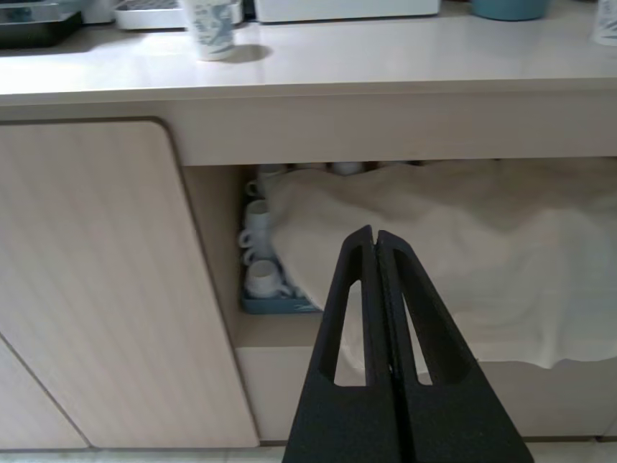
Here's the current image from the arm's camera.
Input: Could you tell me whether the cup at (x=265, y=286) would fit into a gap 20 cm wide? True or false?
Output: True
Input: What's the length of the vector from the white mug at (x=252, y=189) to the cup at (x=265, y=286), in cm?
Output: About 20.5 cm apart.
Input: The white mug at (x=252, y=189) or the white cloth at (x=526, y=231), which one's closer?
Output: The white cloth sits closer.
